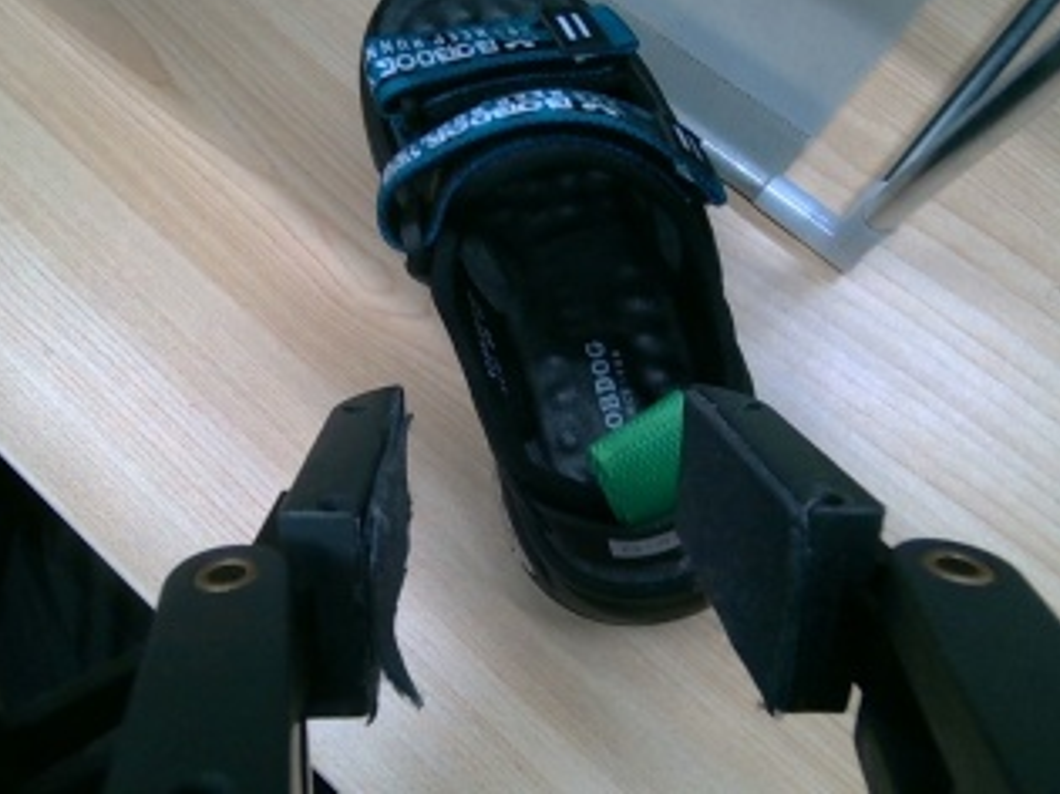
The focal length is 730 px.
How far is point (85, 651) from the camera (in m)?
0.28
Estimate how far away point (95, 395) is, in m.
0.23
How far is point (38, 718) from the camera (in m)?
0.06
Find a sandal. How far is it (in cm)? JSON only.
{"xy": [580, 196], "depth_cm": 20.5}
